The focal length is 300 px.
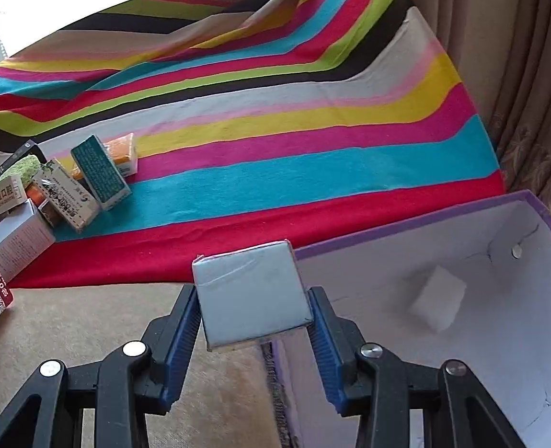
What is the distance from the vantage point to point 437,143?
0.29 m

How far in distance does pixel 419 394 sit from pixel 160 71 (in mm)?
599

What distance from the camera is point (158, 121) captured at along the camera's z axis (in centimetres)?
34.9

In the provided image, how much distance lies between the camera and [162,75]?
18.49 inches

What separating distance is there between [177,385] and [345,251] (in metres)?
0.17

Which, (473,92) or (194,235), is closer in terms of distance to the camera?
(194,235)

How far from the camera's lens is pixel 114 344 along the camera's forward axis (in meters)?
0.12

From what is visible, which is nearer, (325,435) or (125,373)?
(125,373)

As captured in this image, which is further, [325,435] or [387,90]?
[387,90]

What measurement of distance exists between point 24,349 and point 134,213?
164mm

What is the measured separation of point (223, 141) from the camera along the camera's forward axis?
30.7 centimetres

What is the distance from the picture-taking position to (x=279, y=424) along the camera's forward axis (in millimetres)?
136

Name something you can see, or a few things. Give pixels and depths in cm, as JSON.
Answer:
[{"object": "grey box", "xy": [252, 297], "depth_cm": 10.5}]

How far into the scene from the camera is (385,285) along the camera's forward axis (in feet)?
0.98

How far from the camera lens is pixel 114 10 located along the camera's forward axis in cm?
45.5

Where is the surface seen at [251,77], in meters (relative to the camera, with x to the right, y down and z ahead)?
(-0.034, -0.228, 0.419)

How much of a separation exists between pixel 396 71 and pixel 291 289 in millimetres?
371

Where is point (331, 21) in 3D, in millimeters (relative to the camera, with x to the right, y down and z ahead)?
(109, -362, 434)
